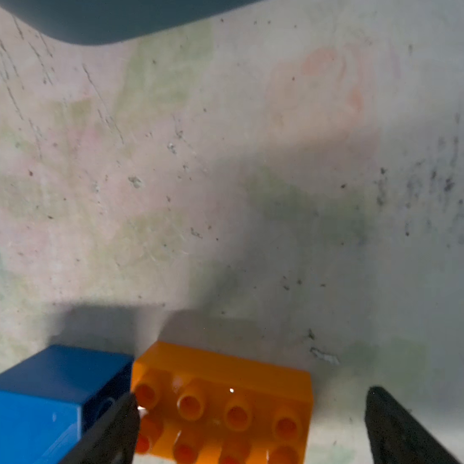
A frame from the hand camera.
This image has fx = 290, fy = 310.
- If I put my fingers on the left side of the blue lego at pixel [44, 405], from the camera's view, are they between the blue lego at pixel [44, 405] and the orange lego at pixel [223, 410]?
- No.
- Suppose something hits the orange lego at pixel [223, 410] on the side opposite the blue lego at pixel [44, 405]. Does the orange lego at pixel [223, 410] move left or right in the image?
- Left.
